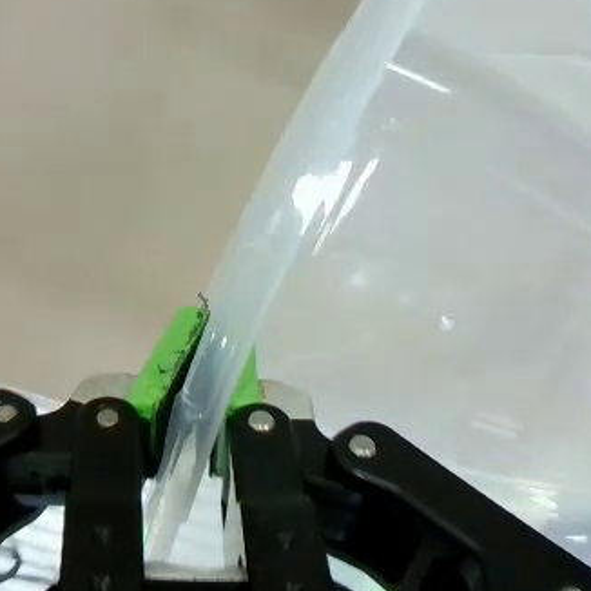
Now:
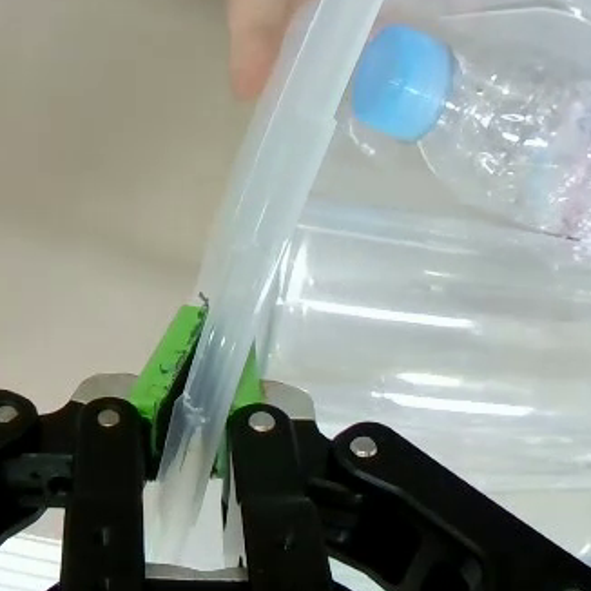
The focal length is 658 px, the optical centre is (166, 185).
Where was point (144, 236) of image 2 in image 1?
[260, 60]
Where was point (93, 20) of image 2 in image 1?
out of view
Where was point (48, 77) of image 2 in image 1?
out of view
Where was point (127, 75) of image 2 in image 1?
out of view
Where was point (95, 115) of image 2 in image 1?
out of view
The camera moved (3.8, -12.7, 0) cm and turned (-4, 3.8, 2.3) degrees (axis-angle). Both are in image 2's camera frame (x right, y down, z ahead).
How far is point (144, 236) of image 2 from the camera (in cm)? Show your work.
Match in image 1: (260, 60)
Lens distortion: small
Corrected for the turn = (260, 60) rotated by (4, -3.8, -2.3) degrees = (211, 10)
Disparity in y = 10 - 236 = -226 px
Pixels from centre = 10 - 185 = -175 px
Depth = (focal length * move down - pixels from centre * move ahead) / disparity = (658 * (-12.7) - (-175) * 0) / (-226) = (-8356.6 - 0) / (-226) = -8356.6 / (-226) = 37.0 cm
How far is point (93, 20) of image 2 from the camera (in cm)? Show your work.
Match in image 1: out of view, so can't triangulate
Depth by eye ~ 32.6 cm
